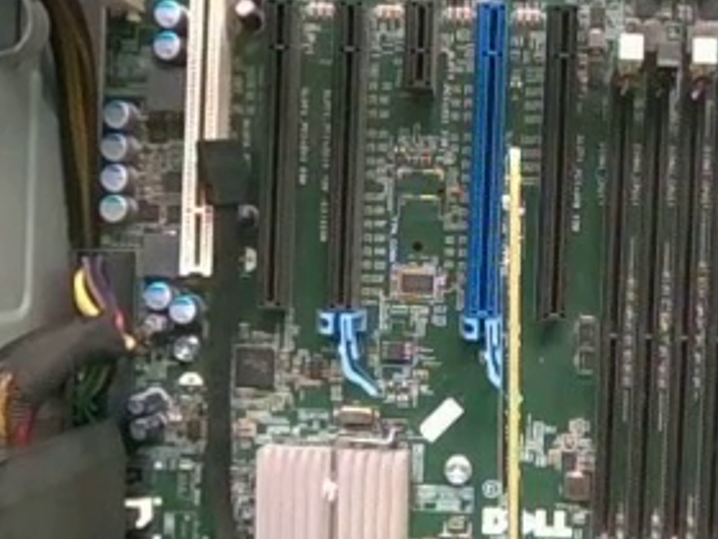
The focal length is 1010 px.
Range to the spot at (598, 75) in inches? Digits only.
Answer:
11.5
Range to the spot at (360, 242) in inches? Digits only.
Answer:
11.9
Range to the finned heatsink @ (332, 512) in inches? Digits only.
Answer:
11.8
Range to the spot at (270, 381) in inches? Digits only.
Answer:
12.1
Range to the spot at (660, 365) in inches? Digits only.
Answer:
11.4
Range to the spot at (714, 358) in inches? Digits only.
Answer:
11.3
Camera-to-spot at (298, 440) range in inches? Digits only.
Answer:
12.1
